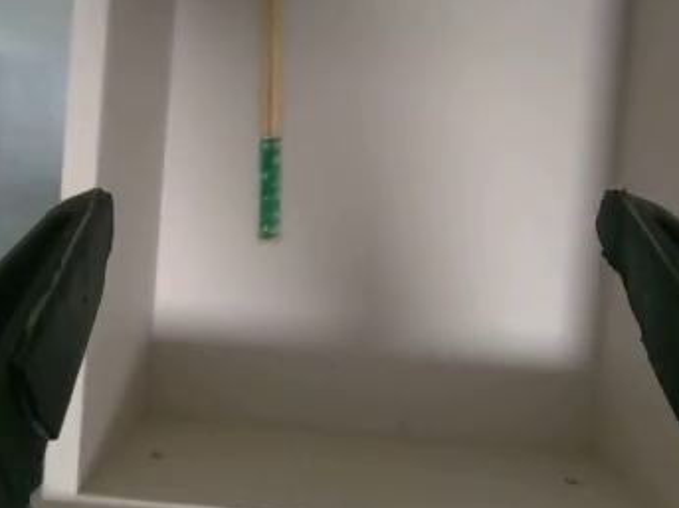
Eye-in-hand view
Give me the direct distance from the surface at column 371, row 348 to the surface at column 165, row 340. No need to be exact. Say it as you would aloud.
fourteen centimetres
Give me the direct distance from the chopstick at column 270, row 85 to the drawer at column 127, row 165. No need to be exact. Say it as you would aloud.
thirteen centimetres
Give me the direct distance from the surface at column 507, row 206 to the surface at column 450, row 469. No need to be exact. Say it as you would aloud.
eighteen centimetres
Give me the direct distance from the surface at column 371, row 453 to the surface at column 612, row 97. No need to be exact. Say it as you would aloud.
twenty-nine centimetres
